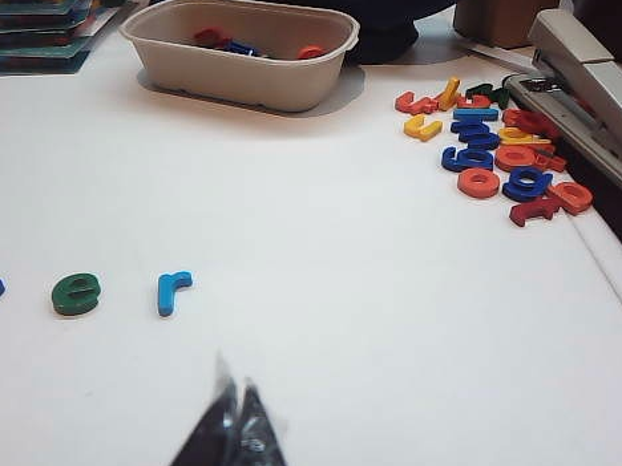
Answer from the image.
Must the jaws be moved left so they line up with the grey stapler at [606, 105]? (yes/no)
no
Would the grey stapler at [606, 105] remain out ahead of the end effector after it moves 51 centimeters forward? (yes/no)
no
